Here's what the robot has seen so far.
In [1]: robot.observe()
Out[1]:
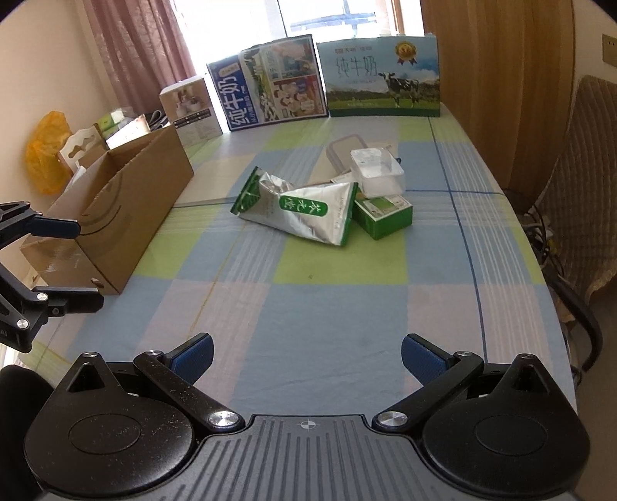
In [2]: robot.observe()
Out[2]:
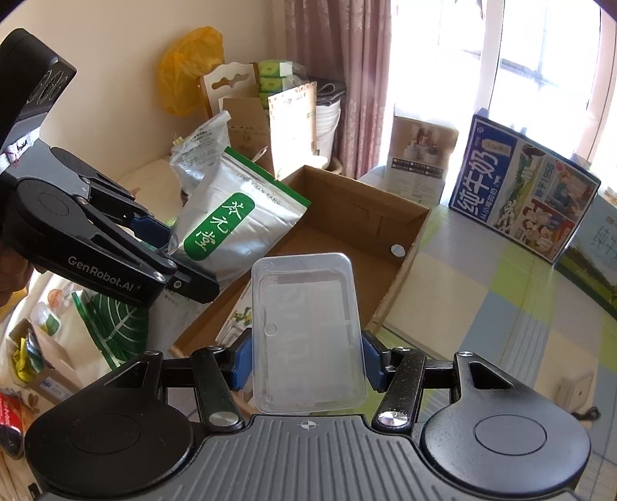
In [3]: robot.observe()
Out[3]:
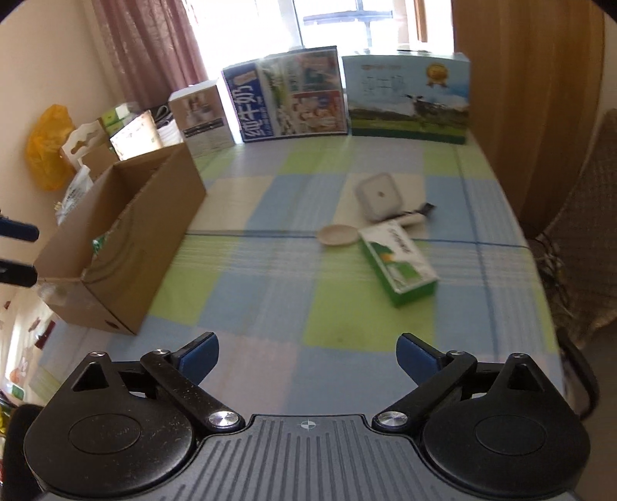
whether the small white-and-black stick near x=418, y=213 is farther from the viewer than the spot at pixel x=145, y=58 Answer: nope
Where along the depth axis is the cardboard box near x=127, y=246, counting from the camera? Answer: 34.1 centimetres
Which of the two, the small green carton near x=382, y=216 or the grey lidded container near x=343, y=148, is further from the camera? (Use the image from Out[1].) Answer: the grey lidded container
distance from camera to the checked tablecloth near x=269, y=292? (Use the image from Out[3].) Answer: 37.3 centimetres
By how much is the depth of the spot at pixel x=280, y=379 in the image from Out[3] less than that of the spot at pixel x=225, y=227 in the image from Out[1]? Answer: 12.9 centimetres
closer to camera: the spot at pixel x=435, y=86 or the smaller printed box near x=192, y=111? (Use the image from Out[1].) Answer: the spot at pixel x=435, y=86
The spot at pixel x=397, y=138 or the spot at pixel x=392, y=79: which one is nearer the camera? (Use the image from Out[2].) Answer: the spot at pixel x=397, y=138
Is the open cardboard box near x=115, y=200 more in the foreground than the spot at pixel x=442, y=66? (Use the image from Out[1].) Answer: yep
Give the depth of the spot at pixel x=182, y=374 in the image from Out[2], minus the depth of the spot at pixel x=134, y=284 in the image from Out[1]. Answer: -28.8 centimetres
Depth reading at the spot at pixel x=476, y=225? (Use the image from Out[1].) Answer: 31.8 centimetres
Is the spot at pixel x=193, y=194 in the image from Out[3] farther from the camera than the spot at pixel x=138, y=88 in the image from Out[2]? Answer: nope
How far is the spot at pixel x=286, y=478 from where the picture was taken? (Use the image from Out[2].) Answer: 4.1 centimetres
